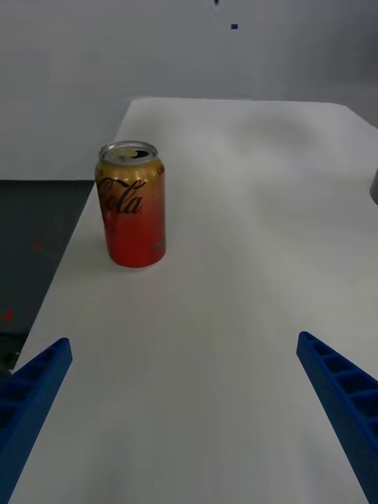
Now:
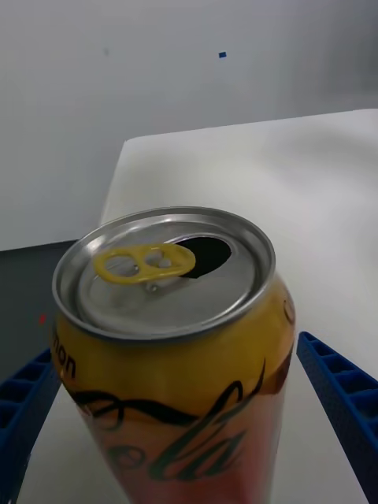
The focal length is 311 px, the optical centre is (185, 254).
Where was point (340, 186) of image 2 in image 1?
[271, 156]
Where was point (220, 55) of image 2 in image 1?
[231, 27]
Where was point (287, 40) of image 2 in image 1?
[294, 22]
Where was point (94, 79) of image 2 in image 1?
[113, 32]
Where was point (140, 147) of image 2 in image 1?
[143, 106]
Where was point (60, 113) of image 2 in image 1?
[78, 60]
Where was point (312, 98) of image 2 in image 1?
[310, 81]
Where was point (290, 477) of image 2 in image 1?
[174, 257]
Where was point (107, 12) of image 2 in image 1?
out of view
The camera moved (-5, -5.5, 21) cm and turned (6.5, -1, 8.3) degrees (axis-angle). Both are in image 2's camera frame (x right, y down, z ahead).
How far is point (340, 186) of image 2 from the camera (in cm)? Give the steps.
Match in image 1: (271, 156)
Lens distortion: small
Without the rotation = (271, 156) rotated by (-6.5, 1, -8.3) degrees = (262, 182)
Disparity in x = 262 - 340 = -78 px
Pixels from centre = 262 - 185 = 77 px
Depth = (focal length * move right - pixels from centre * move ahead) / disparity = (311 * (-5) - 77 * 21) / (-78) = (-1555 - 1617) / (-78) = -3172 / (-78) = 40.7 cm
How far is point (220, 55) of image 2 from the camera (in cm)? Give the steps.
Match in image 1: (231, 27)
Lens distortion: too large to triangulate
Depth: about 128.4 cm
